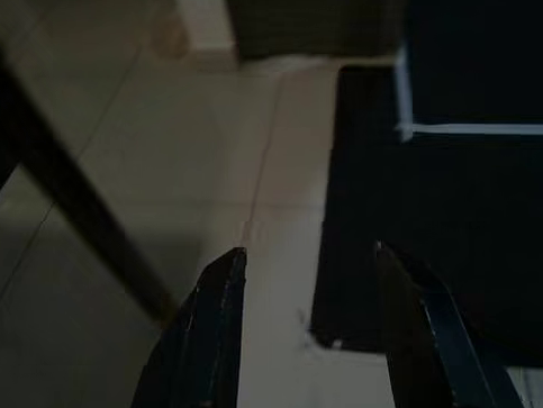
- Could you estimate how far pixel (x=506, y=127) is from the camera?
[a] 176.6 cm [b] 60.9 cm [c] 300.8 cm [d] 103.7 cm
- d
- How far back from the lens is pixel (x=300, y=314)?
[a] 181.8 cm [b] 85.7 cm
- b
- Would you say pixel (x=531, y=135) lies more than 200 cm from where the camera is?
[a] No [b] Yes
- a
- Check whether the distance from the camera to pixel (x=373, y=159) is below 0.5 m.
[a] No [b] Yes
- a
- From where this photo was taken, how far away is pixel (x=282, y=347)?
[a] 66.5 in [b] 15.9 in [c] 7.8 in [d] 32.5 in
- d
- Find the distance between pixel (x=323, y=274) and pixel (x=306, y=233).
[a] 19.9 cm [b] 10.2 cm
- b
